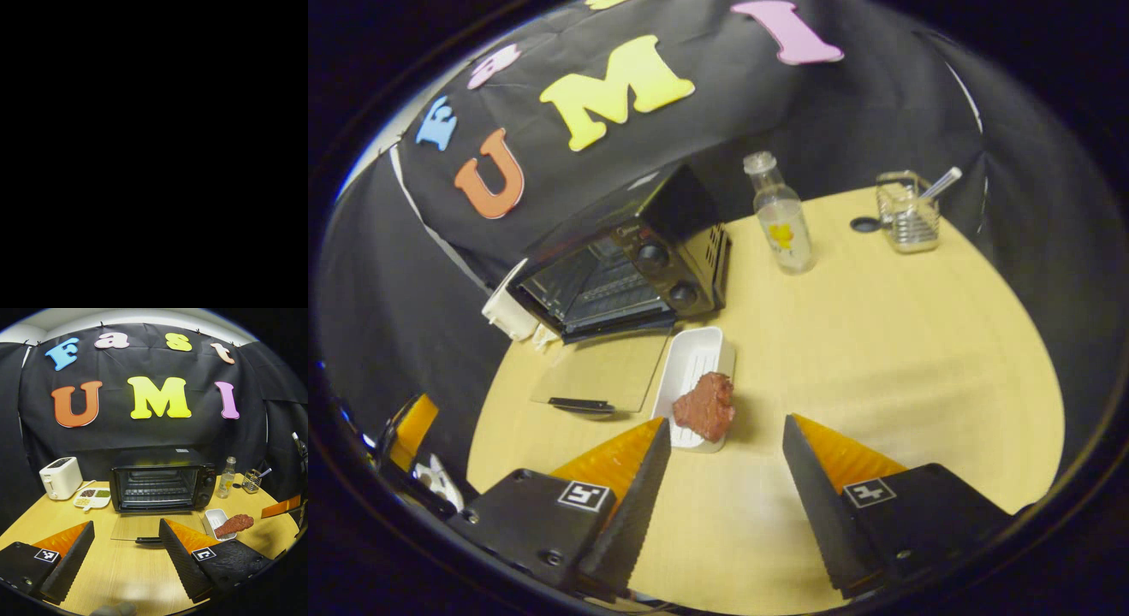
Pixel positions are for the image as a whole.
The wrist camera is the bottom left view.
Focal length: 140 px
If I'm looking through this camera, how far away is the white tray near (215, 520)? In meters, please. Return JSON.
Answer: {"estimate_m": 0.380}
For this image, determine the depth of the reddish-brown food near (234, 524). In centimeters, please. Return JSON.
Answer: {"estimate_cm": 28.8}
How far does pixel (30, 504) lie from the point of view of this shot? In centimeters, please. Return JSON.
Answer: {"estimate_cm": 51.1}
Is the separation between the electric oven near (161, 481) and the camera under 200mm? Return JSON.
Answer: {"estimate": false}
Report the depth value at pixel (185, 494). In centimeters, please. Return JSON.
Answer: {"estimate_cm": 46.5}
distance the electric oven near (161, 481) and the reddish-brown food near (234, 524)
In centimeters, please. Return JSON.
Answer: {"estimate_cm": 35.7}
